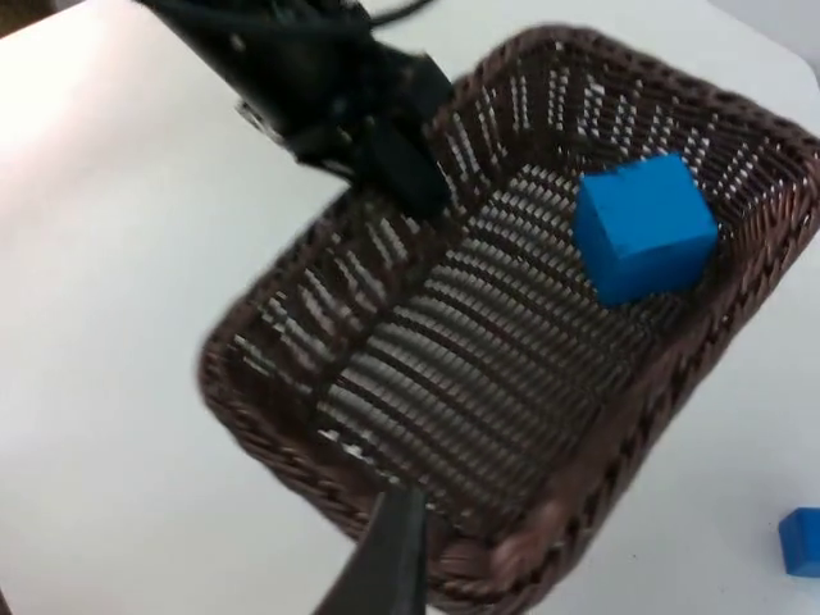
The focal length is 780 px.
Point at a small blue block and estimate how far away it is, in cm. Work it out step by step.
Position in the image: (801, 540)
Edge pixels: (799, 508), (799, 577)
Apparent size = 577 − 508 = 69 px
Real size ≈ 3.8 cm
Depth = focal length × real size / apparent size = 780 × 3.8 / 69 = 43.0 cm
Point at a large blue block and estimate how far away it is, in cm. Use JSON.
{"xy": [643, 229], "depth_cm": 43.1}
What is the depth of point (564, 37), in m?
0.474
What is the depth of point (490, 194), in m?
0.535
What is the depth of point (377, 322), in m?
0.495
